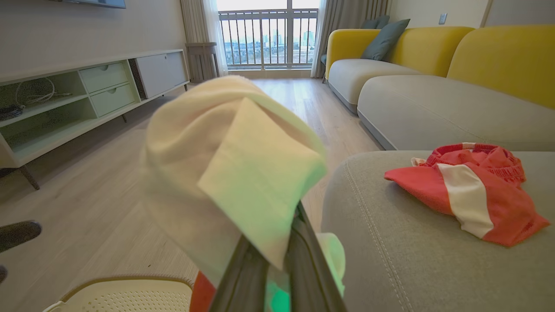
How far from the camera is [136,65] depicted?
5.540 feet

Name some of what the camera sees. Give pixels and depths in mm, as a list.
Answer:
- low white cabinet [87, 91]: 1274 mm
- seat [411, 242]: 286 mm

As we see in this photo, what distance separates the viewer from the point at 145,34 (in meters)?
2.346

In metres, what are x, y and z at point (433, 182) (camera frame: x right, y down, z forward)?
(0.232, 0.038, 0.318)

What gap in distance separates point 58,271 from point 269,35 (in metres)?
4.076

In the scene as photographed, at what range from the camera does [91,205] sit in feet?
3.043

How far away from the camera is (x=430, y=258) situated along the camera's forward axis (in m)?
0.260

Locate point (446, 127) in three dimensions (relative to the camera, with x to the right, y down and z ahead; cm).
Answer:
(58.9, -10.3, 74.0)

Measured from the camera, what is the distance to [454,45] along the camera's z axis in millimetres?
1506

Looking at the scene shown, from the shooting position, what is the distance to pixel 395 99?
1.105 m

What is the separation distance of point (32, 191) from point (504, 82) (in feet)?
8.196

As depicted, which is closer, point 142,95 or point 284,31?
point 142,95

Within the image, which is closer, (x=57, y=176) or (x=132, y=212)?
(x=132, y=212)

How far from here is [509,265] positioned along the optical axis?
229 mm

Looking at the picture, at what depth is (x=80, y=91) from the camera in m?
1.256

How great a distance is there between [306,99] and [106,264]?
2.193 meters

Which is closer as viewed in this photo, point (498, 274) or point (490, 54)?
point (498, 274)

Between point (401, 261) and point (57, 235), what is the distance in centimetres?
111.4
